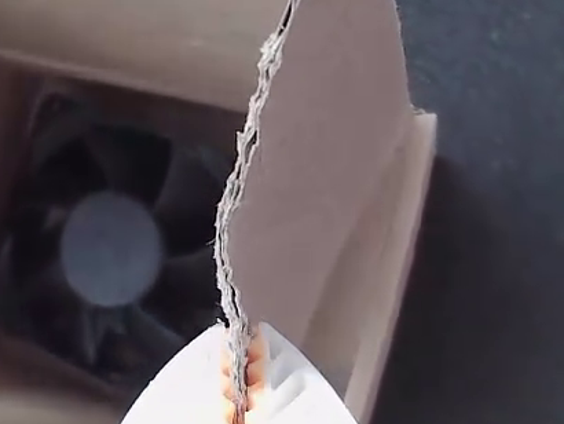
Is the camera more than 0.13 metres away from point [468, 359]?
yes

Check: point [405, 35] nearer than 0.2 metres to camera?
no

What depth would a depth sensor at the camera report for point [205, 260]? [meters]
around 0.273 metres

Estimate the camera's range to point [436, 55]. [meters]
around 0.278 metres

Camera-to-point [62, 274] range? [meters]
around 0.286 metres

